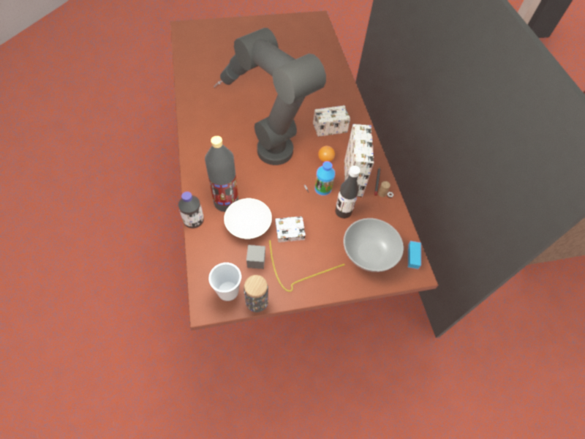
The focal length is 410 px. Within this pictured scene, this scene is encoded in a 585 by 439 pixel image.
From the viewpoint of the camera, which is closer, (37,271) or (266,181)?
(266,181)

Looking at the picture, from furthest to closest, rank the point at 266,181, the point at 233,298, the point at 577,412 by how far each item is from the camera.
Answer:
the point at 577,412
the point at 266,181
the point at 233,298

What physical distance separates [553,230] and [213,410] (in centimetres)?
143.8

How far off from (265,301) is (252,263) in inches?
5.61

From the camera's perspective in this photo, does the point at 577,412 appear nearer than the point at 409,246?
No

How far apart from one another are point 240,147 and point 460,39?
0.872 meters

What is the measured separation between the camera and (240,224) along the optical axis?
1.391 metres

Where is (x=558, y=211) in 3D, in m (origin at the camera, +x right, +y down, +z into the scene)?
(0.715, -0.021, 1.104)

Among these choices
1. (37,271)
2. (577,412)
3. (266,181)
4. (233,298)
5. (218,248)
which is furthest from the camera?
(37,271)

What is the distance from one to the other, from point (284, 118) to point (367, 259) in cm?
53.0

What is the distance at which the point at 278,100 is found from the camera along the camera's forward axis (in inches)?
49.66

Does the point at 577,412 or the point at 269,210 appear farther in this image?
the point at 577,412

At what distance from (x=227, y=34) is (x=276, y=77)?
0.961 m

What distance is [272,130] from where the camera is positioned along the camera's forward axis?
1.412m

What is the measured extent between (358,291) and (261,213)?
0.415 metres

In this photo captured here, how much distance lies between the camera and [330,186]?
1449 mm

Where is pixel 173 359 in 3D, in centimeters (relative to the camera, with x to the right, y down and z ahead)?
(-53.1, 62.5, 183.2)

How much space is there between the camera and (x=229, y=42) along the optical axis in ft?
6.300

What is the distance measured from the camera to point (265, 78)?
1798 millimetres

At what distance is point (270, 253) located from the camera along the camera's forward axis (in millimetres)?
1339

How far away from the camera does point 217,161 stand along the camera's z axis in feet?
3.972

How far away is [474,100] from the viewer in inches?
55.03

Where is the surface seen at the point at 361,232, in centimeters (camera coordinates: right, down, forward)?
(23.2, 4.3, 137.7)
